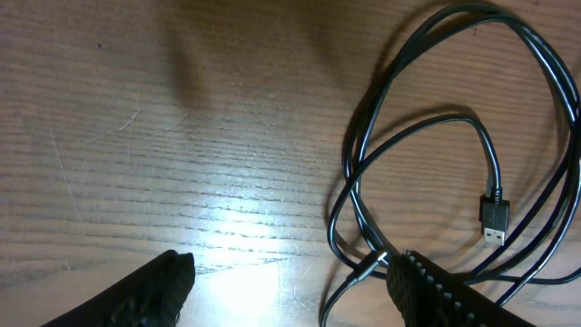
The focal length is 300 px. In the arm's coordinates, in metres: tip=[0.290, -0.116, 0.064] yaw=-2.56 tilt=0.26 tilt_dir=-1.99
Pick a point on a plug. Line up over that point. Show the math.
Plug: pixel (495, 209)
Spot straight below the gripper: (261, 183)
Gap right in the picture ≈ 0.155 m
Gap up in the picture ≈ -0.028 m
Picture right, in the arm's axes = (cos(yaw), sin(yaw)) = (cos(-2.56), sin(-2.56)) = (-0.836, -0.549)
Picture up, in the arm's axes = (-sin(yaw), cos(yaw)) = (0.549, -0.836)
Move = gap right * picture right + gap up * picture up = 0.155 * (-0.836, -0.549) + (-0.028) * (0.549, -0.836) = (-0.145, -0.062) m
New position = tip + move = (0.290, -0.116) + (-0.145, -0.062) = (0.145, -0.178) m
Distance to move = sqrt((-0.145)^2 + (-0.062)^2) = 0.158 m
Lined up already (within 0.02 m)? 0.158 >= 0.02, so no
